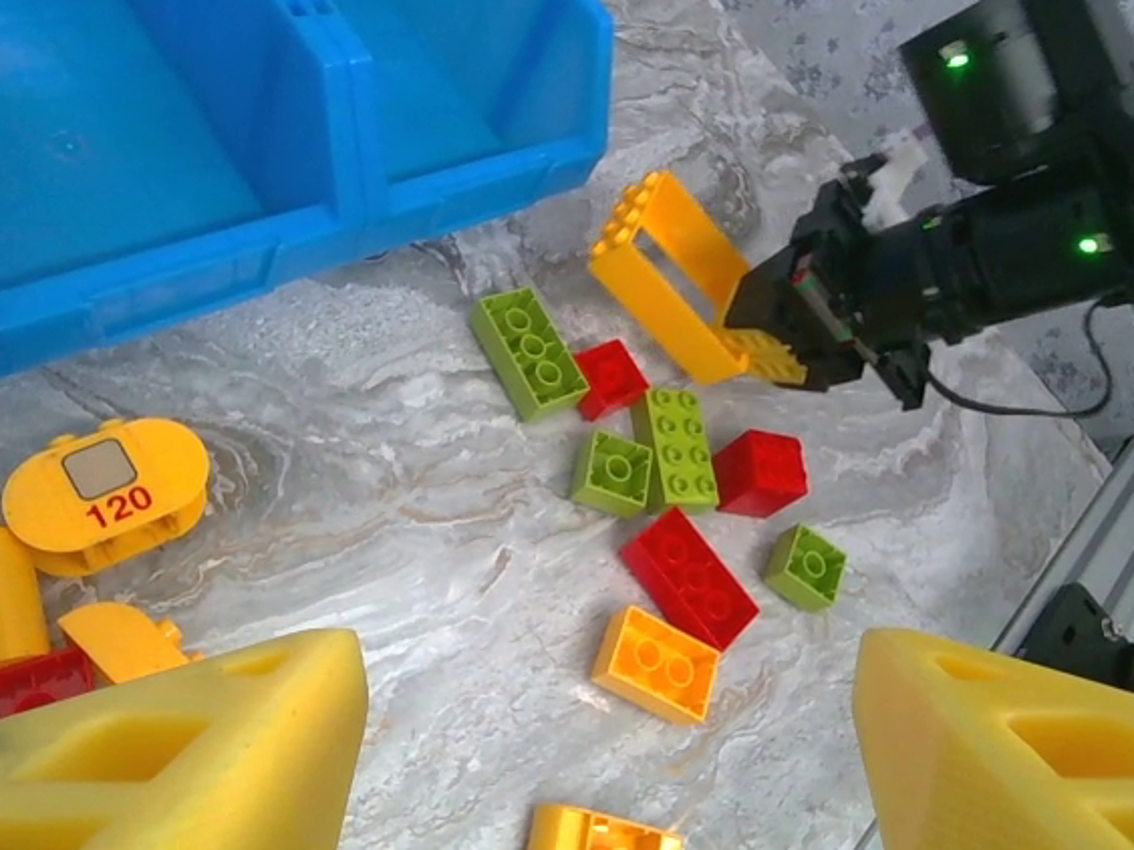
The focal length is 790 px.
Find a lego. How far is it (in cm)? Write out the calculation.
Location: (687, 577)
Edges: (644, 528), (734, 641)
Apparent span = sqrt((734 - 644)^2 + (641 - 528)^2) = 144 px
Real span: about 6.6 cm
Distance from the camera = focal length * real span / apparent span = 790 * 6.6 / 144 = 36.2 cm
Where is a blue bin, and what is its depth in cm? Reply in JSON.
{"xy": [466, 194], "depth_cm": 38.8}
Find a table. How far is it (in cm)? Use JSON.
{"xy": [345, 476], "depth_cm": 34.2}
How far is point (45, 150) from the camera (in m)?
0.351
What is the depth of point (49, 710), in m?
0.069
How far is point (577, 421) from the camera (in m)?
0.408
